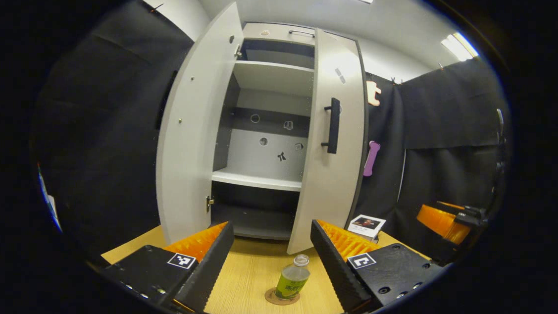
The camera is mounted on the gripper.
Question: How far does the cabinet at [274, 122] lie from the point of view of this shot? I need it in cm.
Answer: 72.8

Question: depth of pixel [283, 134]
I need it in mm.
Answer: 739

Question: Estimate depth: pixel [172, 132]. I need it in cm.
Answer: 20.5

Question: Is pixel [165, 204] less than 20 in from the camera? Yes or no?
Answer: Yes.

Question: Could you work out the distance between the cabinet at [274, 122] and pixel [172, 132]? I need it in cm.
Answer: 55.9

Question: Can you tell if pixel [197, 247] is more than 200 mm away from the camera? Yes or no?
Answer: No.

